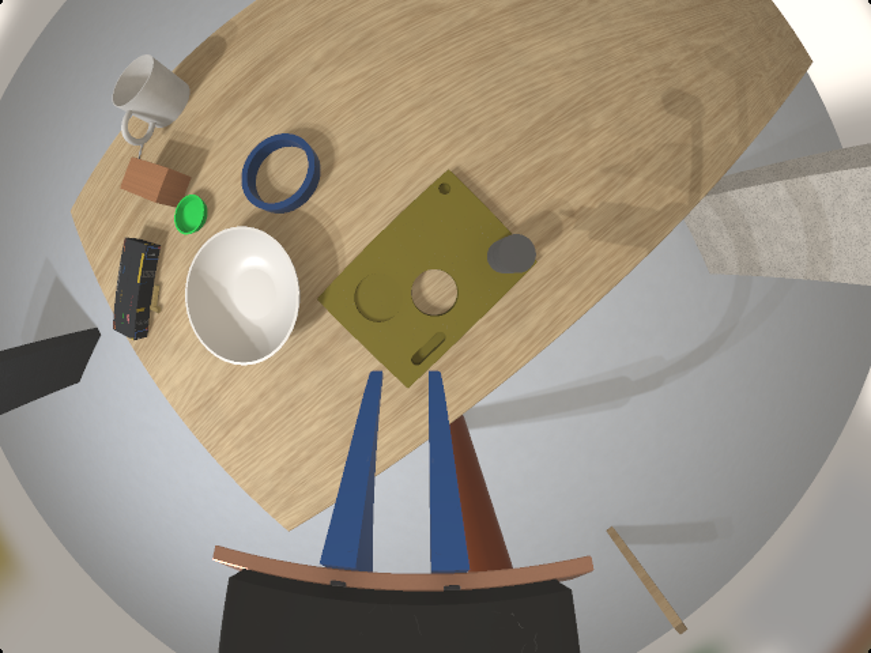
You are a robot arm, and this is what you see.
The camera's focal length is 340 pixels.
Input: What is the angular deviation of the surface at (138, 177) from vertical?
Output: about 90 degrees
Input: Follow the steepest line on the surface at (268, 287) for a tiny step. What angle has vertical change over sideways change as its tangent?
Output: about 0 degrees
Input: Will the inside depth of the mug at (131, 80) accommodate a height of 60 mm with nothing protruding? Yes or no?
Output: yes
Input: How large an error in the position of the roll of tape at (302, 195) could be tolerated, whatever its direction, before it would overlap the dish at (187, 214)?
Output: about 64 mm
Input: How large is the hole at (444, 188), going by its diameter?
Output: about 13 mm
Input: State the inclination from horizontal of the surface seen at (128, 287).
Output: about 0 degrees
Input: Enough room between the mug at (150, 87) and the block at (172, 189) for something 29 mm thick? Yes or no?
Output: no
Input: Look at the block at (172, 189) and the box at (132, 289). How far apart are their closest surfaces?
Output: about 55 mm
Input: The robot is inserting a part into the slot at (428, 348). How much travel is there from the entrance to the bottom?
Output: about 12 mm
